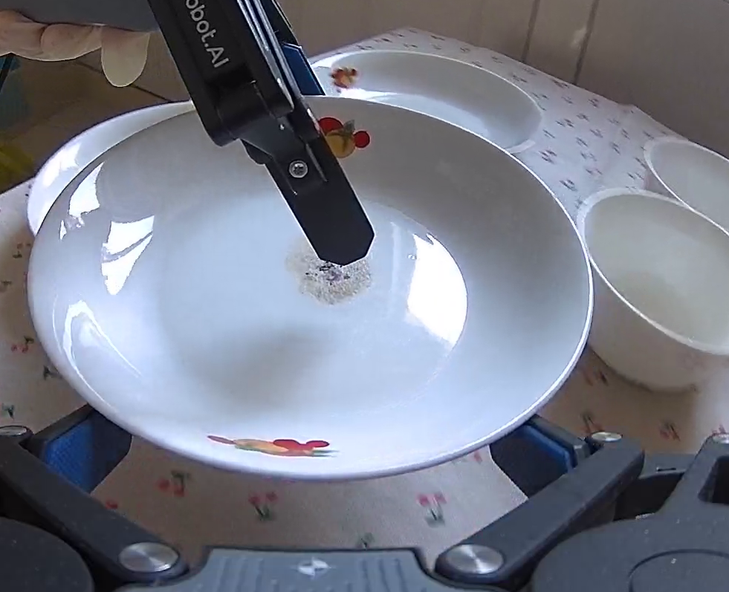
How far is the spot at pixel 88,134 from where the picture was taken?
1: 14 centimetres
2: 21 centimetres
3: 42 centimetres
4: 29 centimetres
4
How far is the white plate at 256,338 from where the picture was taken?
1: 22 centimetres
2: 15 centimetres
2
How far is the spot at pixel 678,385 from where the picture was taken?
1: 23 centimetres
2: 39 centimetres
1
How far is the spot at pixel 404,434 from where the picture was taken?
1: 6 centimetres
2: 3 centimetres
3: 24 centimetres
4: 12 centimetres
4
